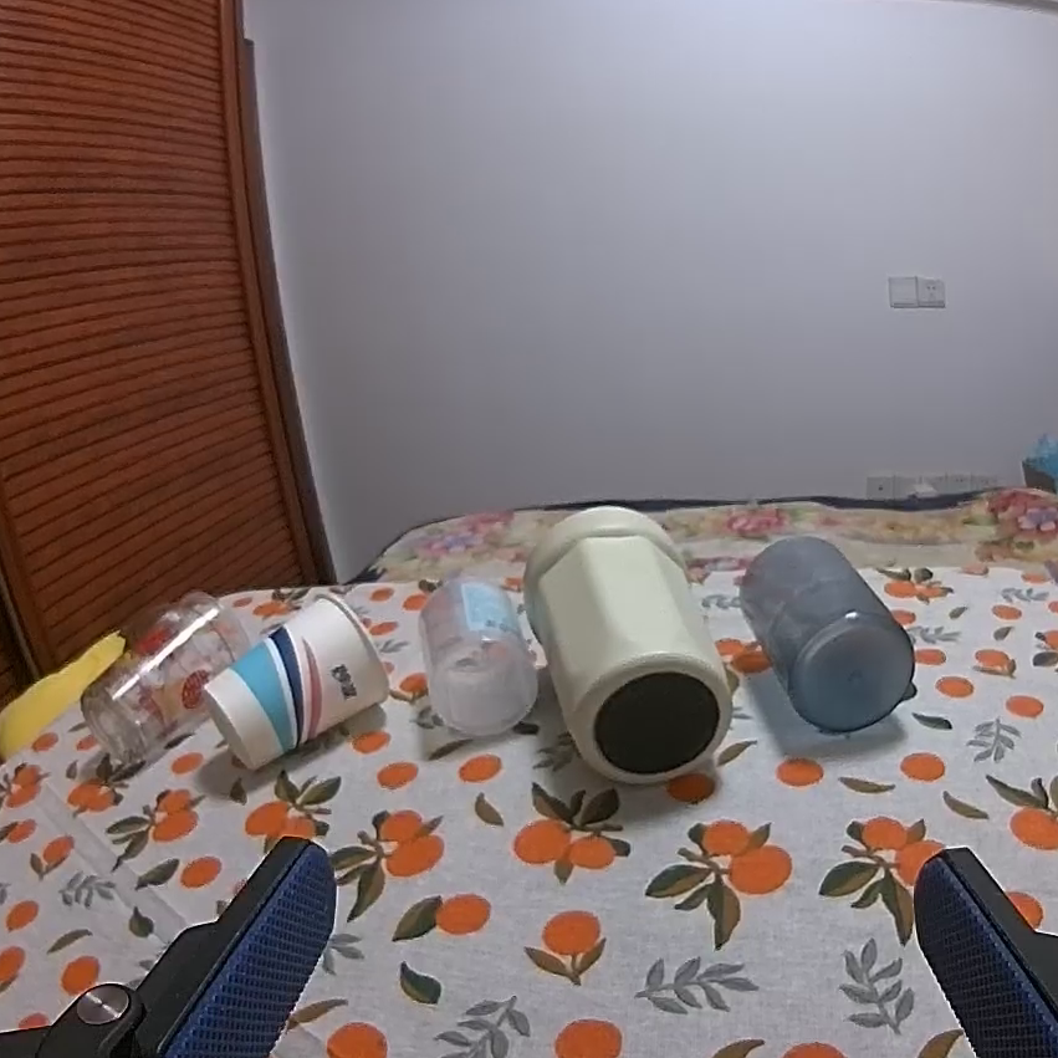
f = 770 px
**Question:** If I stand where the camera is, which way do I move my hand to go from the cream flask to the blue-grey tumbler, right or left?
**Answer:** right

**Question:** If the blue-grey tumbler and the cream flask are sorted by x with reverse=True, which ends up last, the blue-grey tumbler or the cream flask?
**Answer:** the cream flask

